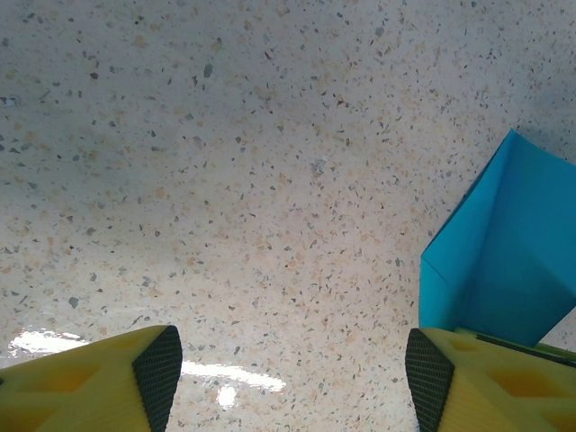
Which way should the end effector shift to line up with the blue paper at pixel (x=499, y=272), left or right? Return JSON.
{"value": "right"}

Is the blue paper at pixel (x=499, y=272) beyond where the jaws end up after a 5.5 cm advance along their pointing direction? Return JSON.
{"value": true}

